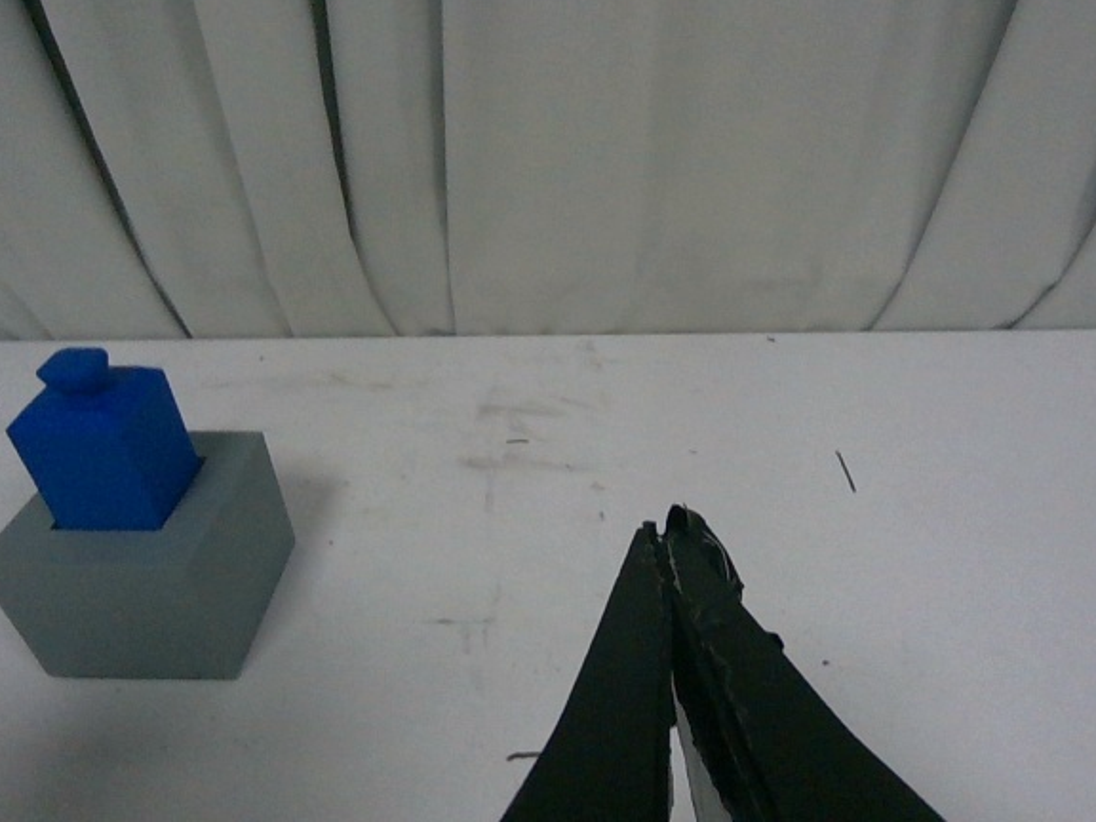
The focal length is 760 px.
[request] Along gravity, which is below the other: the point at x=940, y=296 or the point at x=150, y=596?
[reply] point at x=940, y=296
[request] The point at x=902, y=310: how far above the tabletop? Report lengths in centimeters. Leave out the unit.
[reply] 3
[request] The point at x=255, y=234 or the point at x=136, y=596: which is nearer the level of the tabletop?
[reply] point at x=136, y=596
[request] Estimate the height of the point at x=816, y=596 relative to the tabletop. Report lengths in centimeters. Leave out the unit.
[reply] 0
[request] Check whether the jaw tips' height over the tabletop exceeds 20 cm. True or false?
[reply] true
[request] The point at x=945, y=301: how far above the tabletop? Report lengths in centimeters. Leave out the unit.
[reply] 4
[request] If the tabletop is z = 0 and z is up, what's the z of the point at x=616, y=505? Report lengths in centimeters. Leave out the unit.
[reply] 0
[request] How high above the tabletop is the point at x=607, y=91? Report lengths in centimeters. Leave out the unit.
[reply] 20
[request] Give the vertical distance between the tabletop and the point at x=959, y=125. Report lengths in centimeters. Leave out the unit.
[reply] 18
